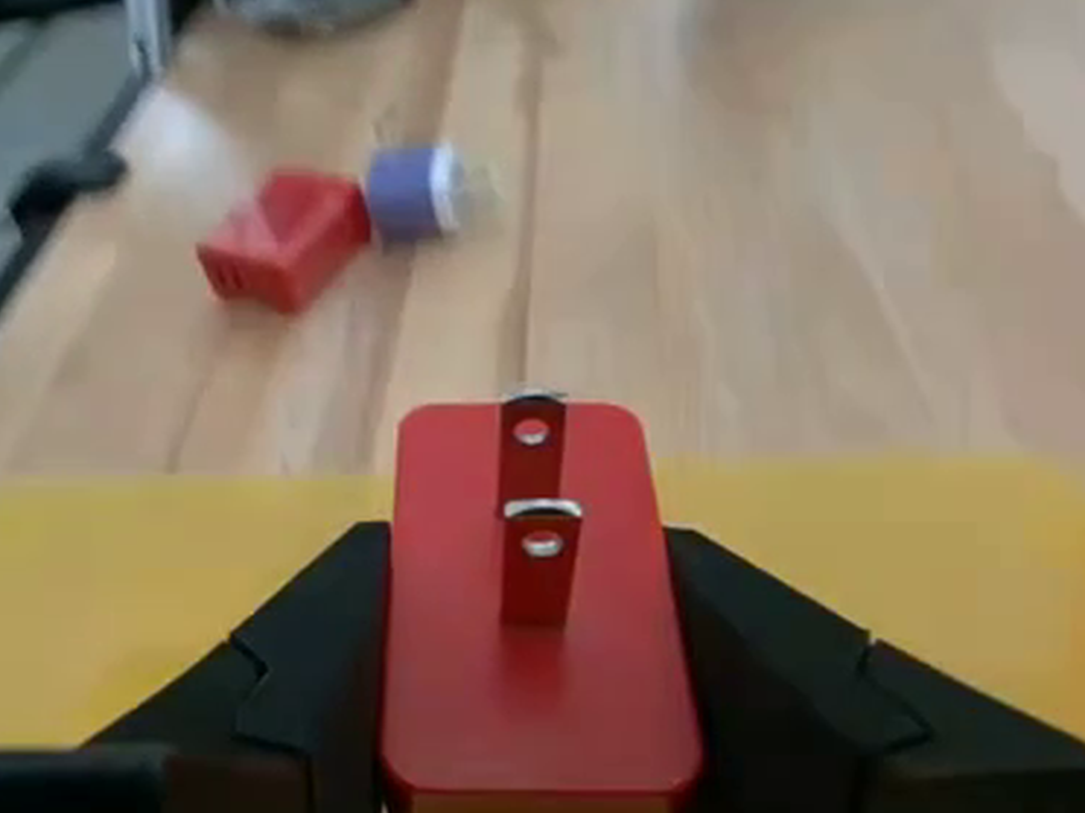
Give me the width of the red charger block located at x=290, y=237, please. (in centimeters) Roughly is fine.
4 cm
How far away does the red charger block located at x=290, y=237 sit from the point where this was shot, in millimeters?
354 mm
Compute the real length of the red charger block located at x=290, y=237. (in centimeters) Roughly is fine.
7 cm
